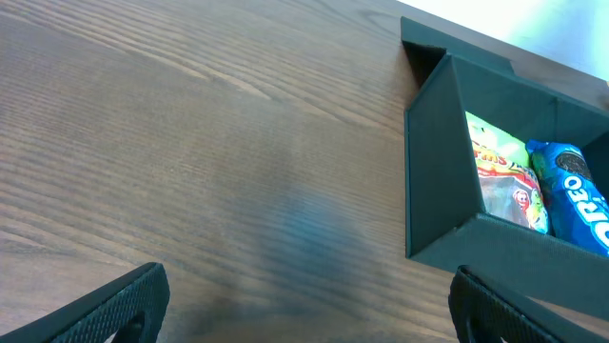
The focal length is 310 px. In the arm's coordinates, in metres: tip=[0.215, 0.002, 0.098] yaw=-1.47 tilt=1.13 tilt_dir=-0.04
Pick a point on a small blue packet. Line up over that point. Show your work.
Small blue packet: at (576, 204)
Going straight down, the gripper lands at: (251, 339)
Gap right in the image ~ 0.272 m
Gap up in the image ~ 0.114 m
Image right, in the arm's axes = (cos(yaw), sin(yaw)) = (cos(-1.47), sin(-1.47)) = (0.101, -0.995)
Image up, in the arm's axes = (-sin(yaw), cos(yaw)) = (0.995, 0.101)
Move = gap right * image right + gap up * image up = 0.272 * (0.101, -0.995) + 0.114 * (0.995, 0.101) = (0.141, -0.259) m
New position = tip + move = (0.215, 0.002) + (0.141, -0.259) = (0.356, -0.257) m
Distance to move = sqrt(0.141**2 + (-0.259)**2) = 0.295 m
Lined up before moving (within 0.02 m)? 0.295 >= 0.02, so no
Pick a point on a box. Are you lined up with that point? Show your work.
Box: at (458, 236)
Going straight down, the gripper lands at: (251, 339)
Gap right in the image ~ 0.120 m
Gap up in the image ~ 0.058 m
Image right, in the arm's axes = (cos(yaw), sin(yaw)) = (cos(-1.47), sin(-1.47)) = (0.101, -0.995)
Image up, in the arm's axes = (-sin(yaw), cos(yaw)) = (0.995, 0.101)
Move = gap right * image right + gap up * image up = 0.120 * (0.101, -0.995) + 0.058 * (0.995, 0.101) = (0.070, -0.114) m
New position = tip + move = (0.215, 0.002) + (0.070, -0.114) = (0.285, -0.112) m
Distance to move = sqrt(0.070**2 + (-0.114)**2) = 0.134 m
Lined up (within 0.02 m)? 0.134 >= 0.02, so no
